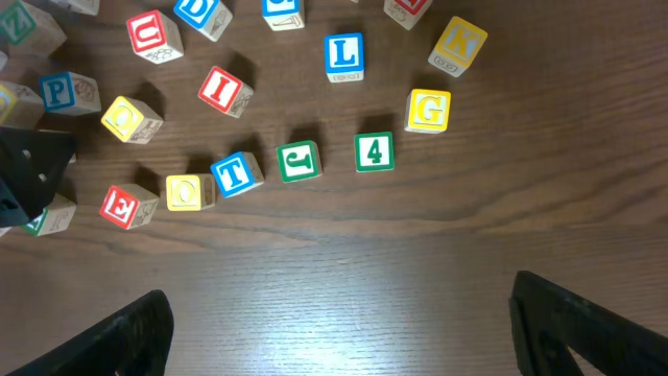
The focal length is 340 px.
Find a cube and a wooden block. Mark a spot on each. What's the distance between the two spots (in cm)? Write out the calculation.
Cube: pixel (237, 173), depth ~ 28.1 cm
Wooden block: pixel (225, 93), depth ~ 27.8 cm
Difference in the image plane ~ 6.7 cm
Depth difference = 28.1 - 27.8 = 0.3 cm
Distance = sqrt(difference in the image plane**2 + depth difference**2) = sqrt(6.7**2 + 0.3**2) = 6.7 cm
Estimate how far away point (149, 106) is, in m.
0.32
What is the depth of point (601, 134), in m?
0.28
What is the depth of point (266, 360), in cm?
32.0
